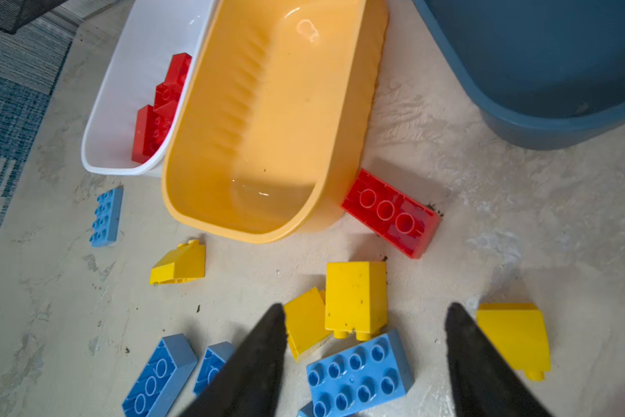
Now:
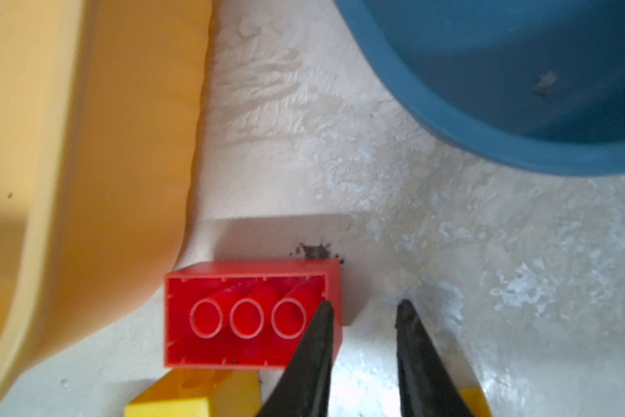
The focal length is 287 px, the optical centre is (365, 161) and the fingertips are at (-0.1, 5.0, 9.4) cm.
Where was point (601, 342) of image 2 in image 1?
out of view
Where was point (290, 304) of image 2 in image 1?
[409, 217]
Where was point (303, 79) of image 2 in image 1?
[424, 110]
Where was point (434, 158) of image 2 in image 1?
[505, 155]
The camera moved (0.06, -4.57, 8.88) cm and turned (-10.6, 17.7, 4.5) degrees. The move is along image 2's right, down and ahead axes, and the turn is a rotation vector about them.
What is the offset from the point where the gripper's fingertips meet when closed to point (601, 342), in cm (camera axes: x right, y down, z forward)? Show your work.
Match in image 1: out of view, so can't triangulate
Depth ~ 10.9 cm
Right of the camera ~ 9.0 cm
Down from the camera ~ 6.5 cm
From the fingertips = (right, down, depth) - fingertips = (9.0, 6.5, 10.9) - (-0.1, 5.0, 9.4) = (9.1, 1.5, 1.5) cm
Is that point where the fingertips would close? no
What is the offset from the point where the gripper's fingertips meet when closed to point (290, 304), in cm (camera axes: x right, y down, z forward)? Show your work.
Match in image 1: (409, 217)
Lens distortion: small
Without the rotation = (409, 217) rotated by (10.6, -17.7, -4.5) degrees = (322, 163)
Disparity in y = 163 - 304 = -141 px
Pixels from centre = 163 - 161 = 2 px
Depth = (focal length * move down - pixels from centre * move ahead) / disparity = (287 * (-4.57) - 2 * 8.88) / (-141) = (-1311.59 - 17.76) / (-141) = -1329.35 / (-141) = 9.4 cm
Right of the camera ~ -2.5 cm
Down from the camera ~ 4.4 cm
From the fingertips = (right, down, depth) - fingertips = (-2.5, 4.4, 9.4) - (-0.1, 5.0, 9.4) = (-2.4, -0.6, 0.0) cm
Is that point where the fingertips would close? maybe
